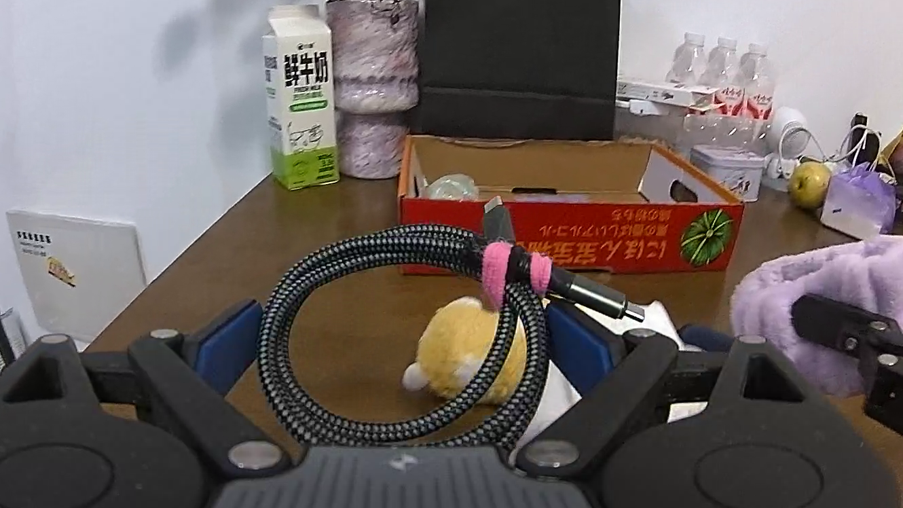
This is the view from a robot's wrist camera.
- Pulling a blind down over this picture from the top, which disappears first: the yellow-and-white plush toy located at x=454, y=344 or the vase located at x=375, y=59?
= the vase
- Printing this photo line by line beginning at the top, would the vase start printing earlier than the yellow-and-white plush toy?
= yes
- If the camera were focused on the yellow-and-white plush toy, would switching to the vase mean focusing nearer?
= no
